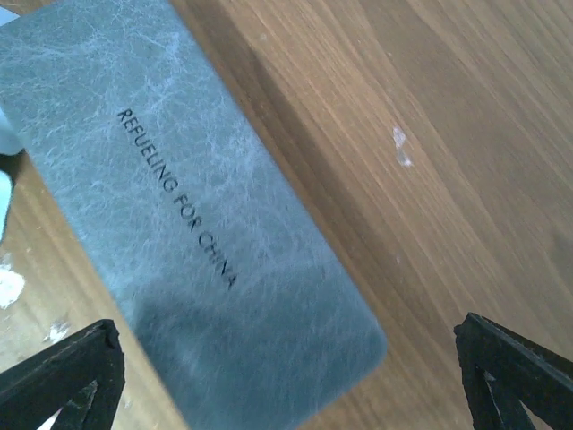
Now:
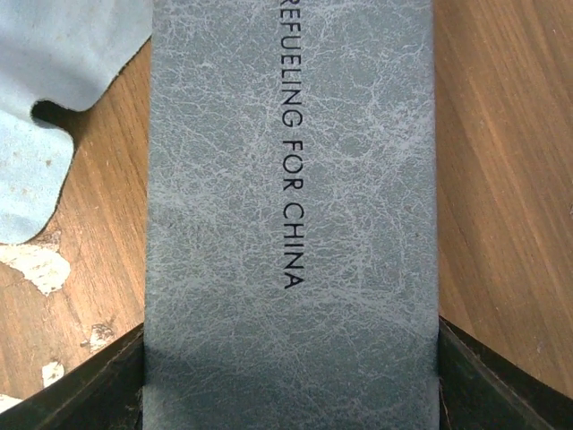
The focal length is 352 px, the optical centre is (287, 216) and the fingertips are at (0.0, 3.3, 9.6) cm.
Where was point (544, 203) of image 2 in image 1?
[379, 157]
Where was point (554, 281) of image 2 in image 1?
[397, 209]
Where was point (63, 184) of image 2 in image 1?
[6, 215]
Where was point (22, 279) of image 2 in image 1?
out of view
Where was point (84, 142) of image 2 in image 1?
[20, 179]
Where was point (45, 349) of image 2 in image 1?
[11, 353]
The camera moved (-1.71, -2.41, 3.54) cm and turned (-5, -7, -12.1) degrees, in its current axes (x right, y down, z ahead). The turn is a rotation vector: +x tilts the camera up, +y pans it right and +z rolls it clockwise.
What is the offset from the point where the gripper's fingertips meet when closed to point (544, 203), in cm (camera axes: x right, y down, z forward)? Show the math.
Same point in image 1: (379, 157)
Lens distortion: small
Without the rotation = (379, 157) rotated by (5, 7, 12.1) degrees = (443, 149)
Disparity in x = 443 - 544 = -101 px
Pixels from centre = 443 - 287 = 156 px
Depth = (focal length × move right - pixels from centre × move ahead) / disparity = (352 × (-1.71) - 156 × 3.54) / (-101) = (-601.92 - 552.24) / (-101) = -1154.16 / (-101) = 11.4 cm
Right of the camera ≈ 8.5 cm
Down from the camera ≈ -0.4 cm
From the fingertips = (right, down, depth) - fingertips = (8.5, -0.4, 11.4) - (0.0, 3.3, 9.6) = (8.5, -3.7, 1.8) cm
Would closing now pinch that exact spot? no
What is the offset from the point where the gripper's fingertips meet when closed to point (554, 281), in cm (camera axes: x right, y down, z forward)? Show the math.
Same point in image 1: (397, 209)
Lens distortion: small
Without the rotation = (397, 209) rotated by (5, 7, 12.1) degrees = (449, 206)
Disparity in x = 449 - 554 = -105 px
Pixels from centre = 449 - 287 = 162 px
Depth = (focal length × move right - pixels from centre × move ahead) / disparity = (352 × (-1.71) - 162 × 3.54) / (-105) = (-601.92 - 573.48) / (-105) = -1175.4 / (-105) = 11.2 cm
Right of the camera = (x - centre x) × depth / focal length = (554 - 287) × 11.2 / 352 = 8.5 cm
Down from the camera = (y - centre y) × depth / focal length = (281 - 216) × 11.2 / 352 = 2.1 cm
From the fingertips = (right, down, depth) - fingertips = (8.5, 2.1, 11.2) - (0.0, 3.3, 9.6) = (8.5, -1.2, 1.6) cm
Would closing now pinch that exact spot? no
